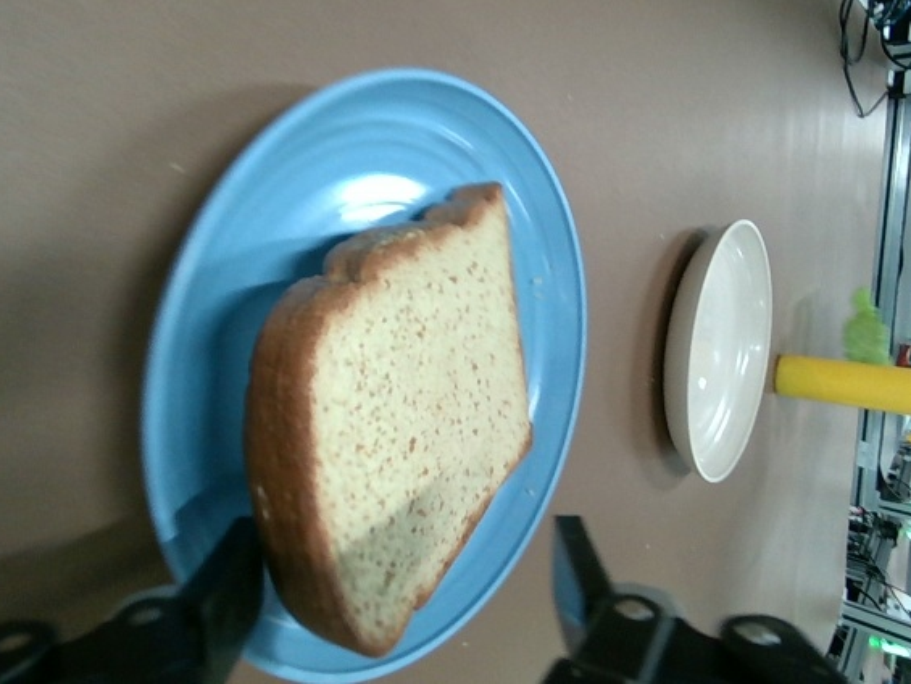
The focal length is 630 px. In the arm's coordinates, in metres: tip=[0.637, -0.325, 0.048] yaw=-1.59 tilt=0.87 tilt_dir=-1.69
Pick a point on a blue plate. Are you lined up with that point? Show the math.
Blue plate: at (374, 147)
Spot straight below the gripper: (411, 540)
Error right in the image ≈ 0.035 m (as if seen from straight overhead; perspective puts the point's pixel left of the landing spot)
Error up in the image ≈ 0.106 m
Image right, in the arm's axes = (cos(yaw), sin(yaw)) = (cos(-1.59), sin(-1.59)) = (-0.019, -1.000)
Image up, in the arm's axes = (-sin(yaw), cos(yaw)) = (1.000, -0.019)
Move = error right * image right + error up * image up = 0.035 * (-0.019, -1.000) + 0.106 * (1.000, -0.019) = (0.105, -0.037) m
New position = tip + move = (0.637, -0.325) + (0.105, -0.037) = (0.742, -0.362) m
Distance to move = sqrt(0.105^2 + (-0.037)^2) = 0.111 m
Lined up (within 0.02 m)? 0.111 >= 0.02, so no
